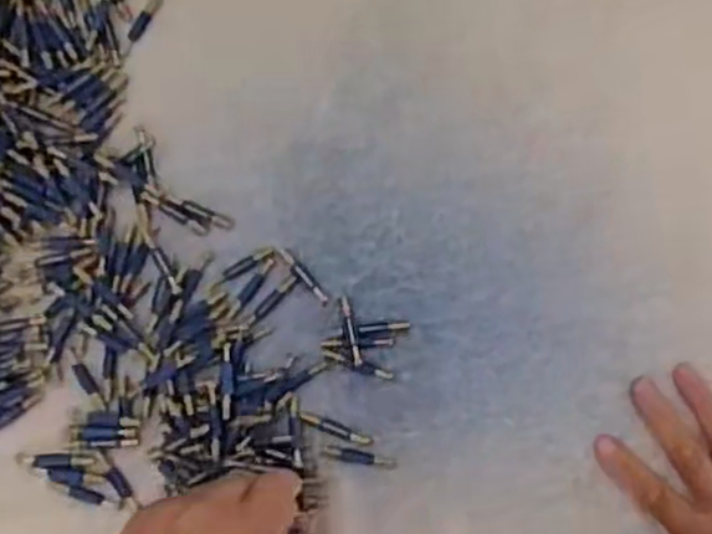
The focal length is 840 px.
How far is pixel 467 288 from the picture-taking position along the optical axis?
491 mm

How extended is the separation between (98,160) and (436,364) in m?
0.22

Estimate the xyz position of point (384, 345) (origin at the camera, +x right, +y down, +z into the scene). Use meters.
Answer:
(0.019, 0.044, 0.492)

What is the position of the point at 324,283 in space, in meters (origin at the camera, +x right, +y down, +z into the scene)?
(-0.015, 0.009, 0.494)

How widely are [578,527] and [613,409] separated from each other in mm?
69

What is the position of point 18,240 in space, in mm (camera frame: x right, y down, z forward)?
(-180, -17, 501)

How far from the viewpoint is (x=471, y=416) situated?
1.600ft

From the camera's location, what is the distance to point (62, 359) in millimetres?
500

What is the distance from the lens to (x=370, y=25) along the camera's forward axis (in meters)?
0.50

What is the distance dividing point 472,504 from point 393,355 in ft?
0.32

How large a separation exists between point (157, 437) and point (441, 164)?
0.22 m

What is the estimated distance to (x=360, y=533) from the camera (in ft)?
1.60

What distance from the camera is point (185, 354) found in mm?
492

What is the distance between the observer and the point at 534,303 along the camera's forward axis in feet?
1.61

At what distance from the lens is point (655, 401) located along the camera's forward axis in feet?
1.57

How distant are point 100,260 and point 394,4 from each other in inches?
8.71

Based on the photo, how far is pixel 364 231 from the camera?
49.4cm

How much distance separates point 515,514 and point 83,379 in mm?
250
